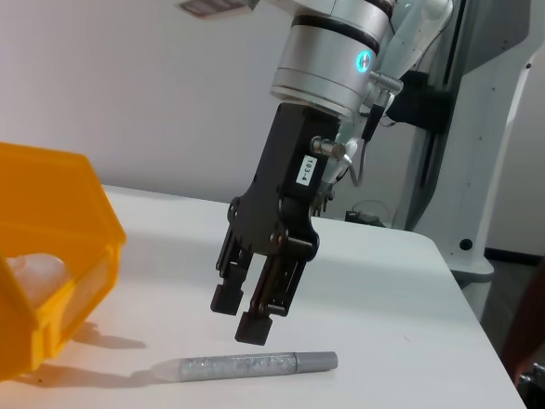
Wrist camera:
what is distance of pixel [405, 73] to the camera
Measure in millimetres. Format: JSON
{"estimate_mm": 1912}
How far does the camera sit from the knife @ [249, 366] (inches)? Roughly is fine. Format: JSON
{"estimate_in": 15}
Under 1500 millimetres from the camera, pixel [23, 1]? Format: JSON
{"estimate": true}
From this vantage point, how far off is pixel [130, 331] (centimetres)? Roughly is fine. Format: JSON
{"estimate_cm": 42}
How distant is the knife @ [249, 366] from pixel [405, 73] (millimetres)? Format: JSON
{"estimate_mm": 1686}
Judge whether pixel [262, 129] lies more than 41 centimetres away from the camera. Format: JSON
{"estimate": true}
